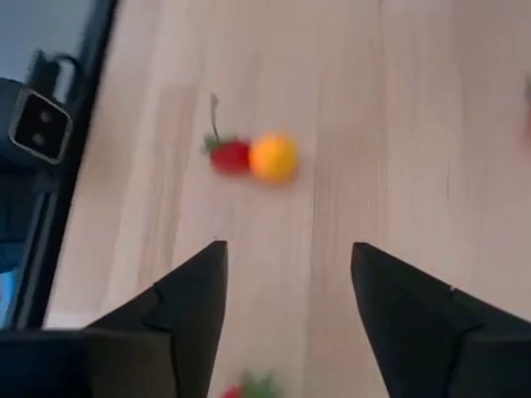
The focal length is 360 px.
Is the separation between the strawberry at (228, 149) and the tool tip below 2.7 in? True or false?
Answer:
False
